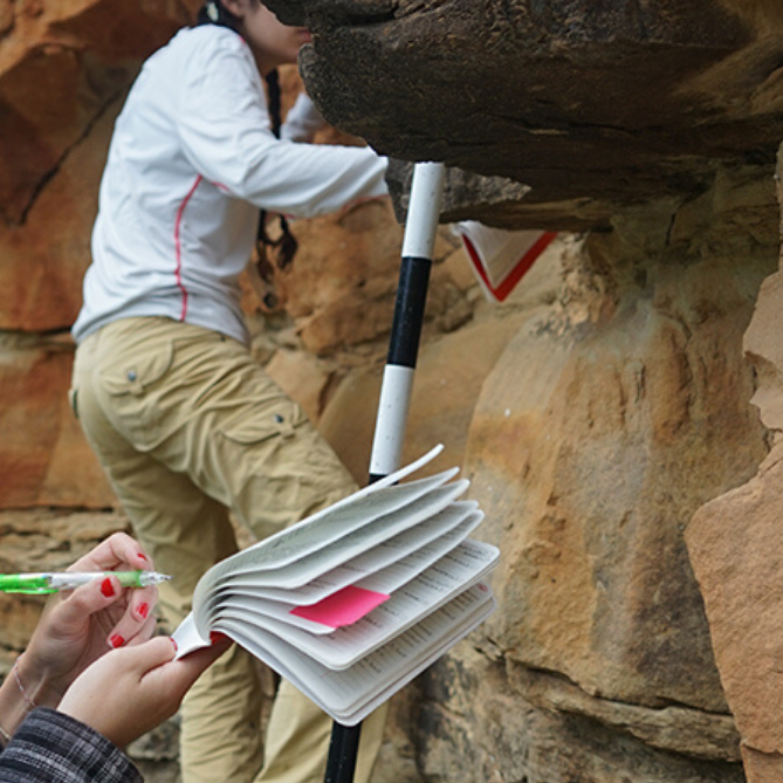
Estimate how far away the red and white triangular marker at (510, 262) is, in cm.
219.7
